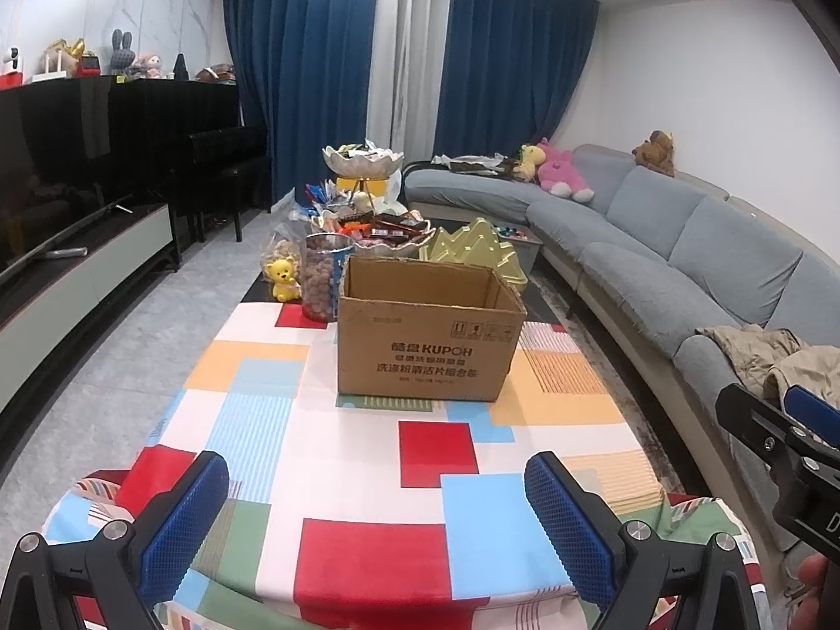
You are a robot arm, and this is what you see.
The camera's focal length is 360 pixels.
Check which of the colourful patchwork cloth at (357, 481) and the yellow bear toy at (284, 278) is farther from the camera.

The yellow bear toy.

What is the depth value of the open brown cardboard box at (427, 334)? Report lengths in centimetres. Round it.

Around 43 centimetres.

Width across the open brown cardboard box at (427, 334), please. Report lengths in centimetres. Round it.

Around 23 centimetres.

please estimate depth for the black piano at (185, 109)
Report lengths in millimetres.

Around 1609 millimetres.

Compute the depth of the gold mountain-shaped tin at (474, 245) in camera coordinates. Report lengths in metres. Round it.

Around 0.62 metres.

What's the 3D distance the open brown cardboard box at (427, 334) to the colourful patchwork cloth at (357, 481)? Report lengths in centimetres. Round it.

Around 19 centimetres.

